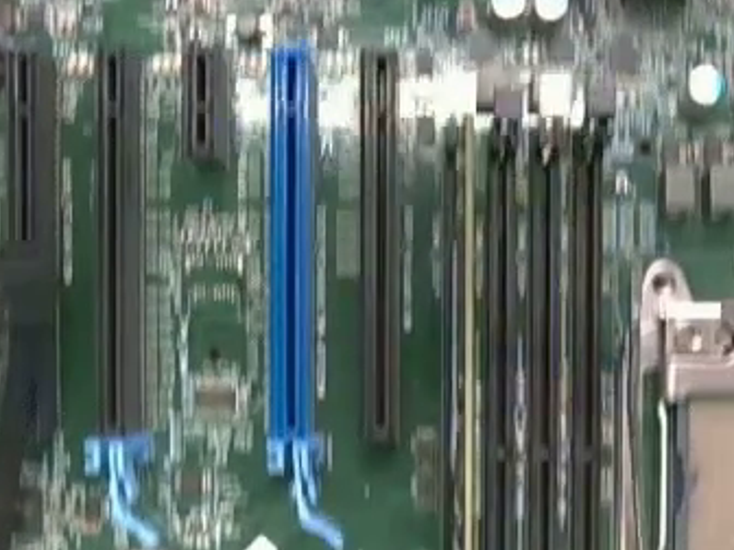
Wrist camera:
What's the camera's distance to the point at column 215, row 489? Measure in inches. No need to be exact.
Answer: I'd say 8 in.
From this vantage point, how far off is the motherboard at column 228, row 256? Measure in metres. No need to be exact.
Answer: Its depth is about 0.21 m.
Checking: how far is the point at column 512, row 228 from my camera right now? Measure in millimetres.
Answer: 202 mm from the camera.
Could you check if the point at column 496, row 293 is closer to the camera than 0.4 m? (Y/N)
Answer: Y.
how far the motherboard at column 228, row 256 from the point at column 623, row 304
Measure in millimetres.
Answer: Roughly 95 mm.
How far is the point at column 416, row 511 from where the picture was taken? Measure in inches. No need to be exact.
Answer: The camera is 8 in from the point at column 416, row 511.
